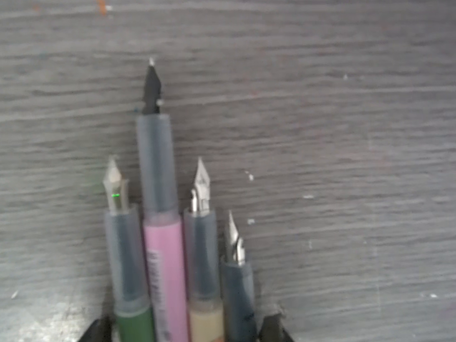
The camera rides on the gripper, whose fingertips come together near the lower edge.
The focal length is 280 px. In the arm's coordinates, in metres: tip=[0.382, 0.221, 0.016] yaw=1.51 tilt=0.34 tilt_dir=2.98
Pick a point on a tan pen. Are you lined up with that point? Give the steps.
Tan pen: pixel (237, 271)
Where the gripper would land: (186, 333)
Offset right in the image ≈ 0.016 m
Offset up in the image ≈ 0.022 m
Image right, in the arm's axes = (cos(yaw), sin(yaw)) = (cos(1.51), sin(1.51)) = (0.061, 0.998)
Image up, in the arm's axes = (-sin(yaw), cos(yaw)) = (-0.998, 0.061)
Move = offset right · image right + offset up · image up = 0.016 · (0.061, 0.998) + 0.022 · (-0.998, 0.061) = (-0.021, 0.017) m
Target = tip + move = (0.382, 0.221) + (-0.021, 0.017) = (0.361, 0.238) m
Length of the move = √((-0.021)² + 0.017²) = 0.027 m
Lined up (within 0.02 m)? 0.027 ≥ 0.02, so no
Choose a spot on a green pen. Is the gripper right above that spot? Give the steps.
Green pen: pixel (123, 230)
Where the gripper would land: (186, 333)
Offset right in the image ≈ -0.018 m
Offset up in the image ≈ 0.037 m
Image right, in the arm's axes = (cos(yaw), sin(yaw)) = (cos(1.51), sin(1.51)) = (0.061, 0.998)
Image up, in the arm's axes = (-sin(yaw), cos(yaw)) = (-0.998, 0.061)
Move = offset right · image right + offset up · image up = -0.018 · (0.061, 0.998) + 0.037 · (-0.998, 0.061) = (-0.038, -0.016) m
Target = tip + move = (0.382, 0.221) + (-0.038, -0.016) = (0.344, 0.205) m
Length of the move = √((-0.038)² + (-0.016)²) = 0.041 m
Lined up (within 0.02 m)? 0.041 ≥ 0.02, so no
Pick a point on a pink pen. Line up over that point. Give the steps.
Pink pen: pixel (153, 125)
Where the gripper would land: (186, 333)
Offset right in the image ≈ -0.009 m
Offset up in the image ≈ 0.065 m
Image right, in the arm's axes = (cos(yaw), sin(yaw)) = (cos(1.51), sin(1.51)) = (0.061, 0.998)
Image up, in the arm's axes = (-sin(yaw), cos(yaw)) = (-0.998, 0.061)
Move = offset right · image right + offset up · image up = -0.009 · (0.061, 0.998) + 0.065 · (-0.998, 0.061) = (-0.065, -0.005) m
Target = tip + move = (0.382, 0.221) + (-0.065, -0.005) = (0.317, 0.216) m
Length of the move = √((-0.065)² + (-0.005)²) = 0.065 m
Already lined up (within 0.02 m)? 0.065 ≥ 0.02, so no
